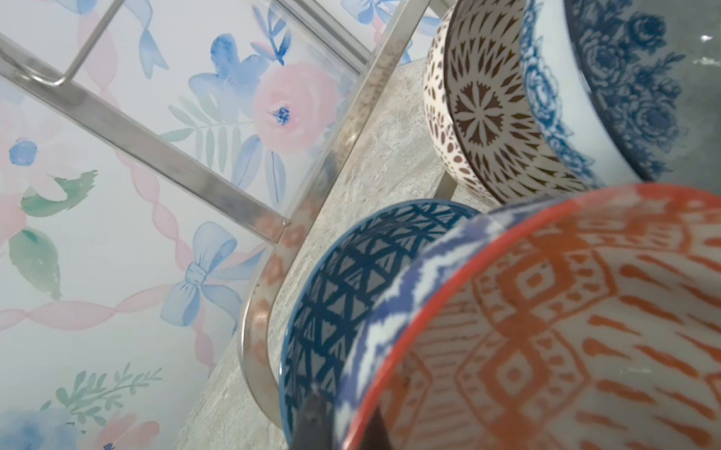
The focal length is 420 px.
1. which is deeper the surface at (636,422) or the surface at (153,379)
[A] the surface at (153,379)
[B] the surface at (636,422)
A
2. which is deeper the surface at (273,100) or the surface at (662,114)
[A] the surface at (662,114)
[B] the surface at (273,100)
B
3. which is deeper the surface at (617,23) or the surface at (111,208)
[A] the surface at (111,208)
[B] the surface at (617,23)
A
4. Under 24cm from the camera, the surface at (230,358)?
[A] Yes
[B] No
B
